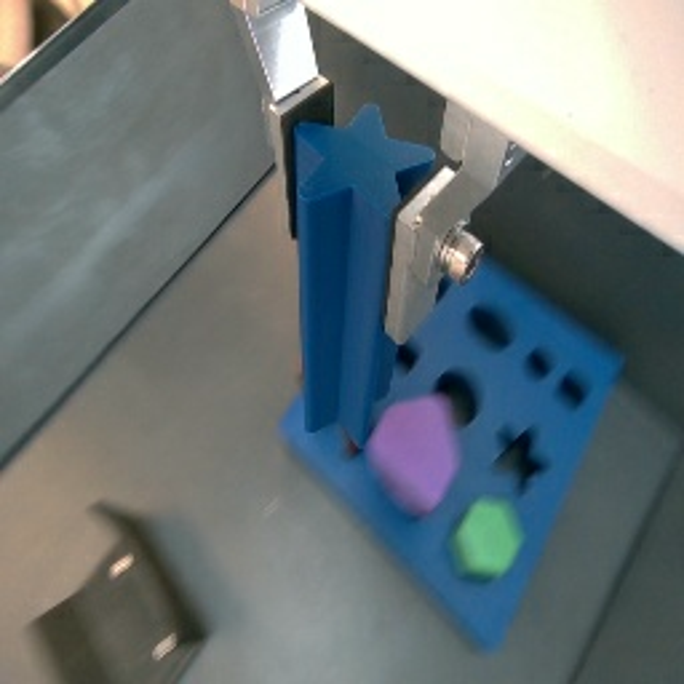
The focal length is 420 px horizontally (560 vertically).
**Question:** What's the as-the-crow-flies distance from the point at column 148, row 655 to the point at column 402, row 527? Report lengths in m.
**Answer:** The distance is about 0.254 m.

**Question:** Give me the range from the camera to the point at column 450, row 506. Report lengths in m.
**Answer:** 0.360 m or so.

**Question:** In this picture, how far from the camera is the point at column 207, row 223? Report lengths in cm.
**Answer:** The depth is 53.0 cm.

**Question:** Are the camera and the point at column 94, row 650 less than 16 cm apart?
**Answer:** No.

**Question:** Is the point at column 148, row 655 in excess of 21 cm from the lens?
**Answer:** Yes.

